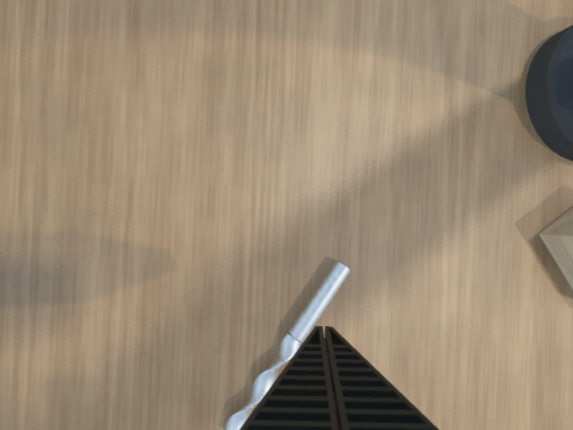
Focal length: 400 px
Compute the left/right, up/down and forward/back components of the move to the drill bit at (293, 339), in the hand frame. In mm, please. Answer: left: 12 millimetres, down: 44 millimetres and forward: 64 millimetres
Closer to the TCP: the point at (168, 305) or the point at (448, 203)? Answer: the point at (168, 305)
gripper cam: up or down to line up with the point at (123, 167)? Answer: up
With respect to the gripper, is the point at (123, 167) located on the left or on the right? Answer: left
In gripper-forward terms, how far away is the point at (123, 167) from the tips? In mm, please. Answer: 82 millimetres
